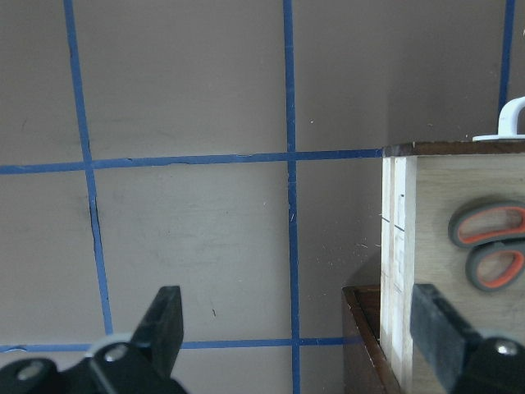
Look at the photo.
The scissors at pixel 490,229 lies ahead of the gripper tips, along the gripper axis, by 18 centimeters.
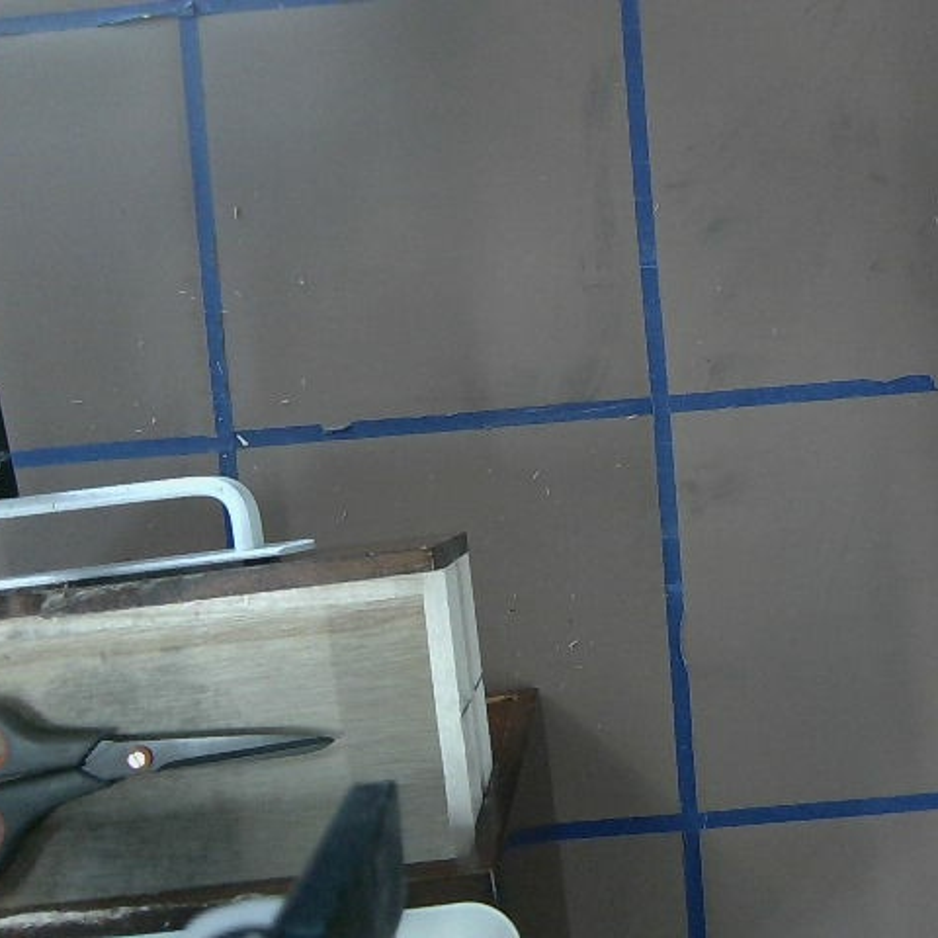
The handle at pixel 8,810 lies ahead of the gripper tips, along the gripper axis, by 20 centimeters.
